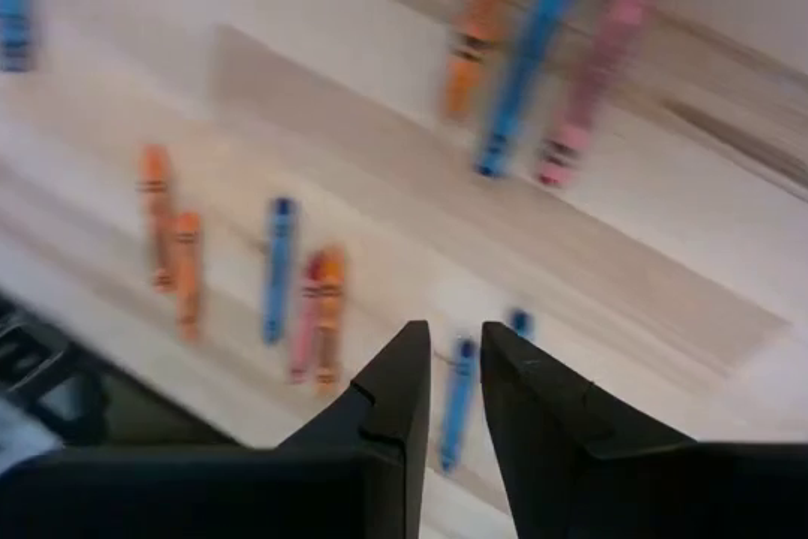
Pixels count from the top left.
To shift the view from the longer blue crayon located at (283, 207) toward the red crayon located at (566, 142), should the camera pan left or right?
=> Right.
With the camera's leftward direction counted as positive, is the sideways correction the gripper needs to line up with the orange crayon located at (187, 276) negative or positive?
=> Positive.
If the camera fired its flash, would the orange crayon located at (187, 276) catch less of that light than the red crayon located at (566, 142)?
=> Yes.
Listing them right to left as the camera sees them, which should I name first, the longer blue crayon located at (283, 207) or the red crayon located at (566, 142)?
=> The red crayon.
